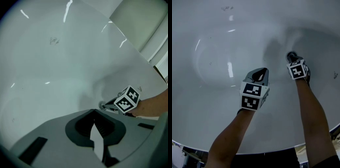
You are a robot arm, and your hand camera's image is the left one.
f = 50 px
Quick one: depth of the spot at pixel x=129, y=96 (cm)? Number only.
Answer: 12.8
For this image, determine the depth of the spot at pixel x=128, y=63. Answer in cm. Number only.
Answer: 29.9
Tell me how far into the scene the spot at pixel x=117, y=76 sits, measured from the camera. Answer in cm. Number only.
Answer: 35.3
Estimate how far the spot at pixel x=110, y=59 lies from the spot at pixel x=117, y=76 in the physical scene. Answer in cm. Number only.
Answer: 15.3
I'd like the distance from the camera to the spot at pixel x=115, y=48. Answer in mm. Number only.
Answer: 283
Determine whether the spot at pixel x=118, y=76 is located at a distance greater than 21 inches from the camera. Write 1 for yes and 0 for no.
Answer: 0
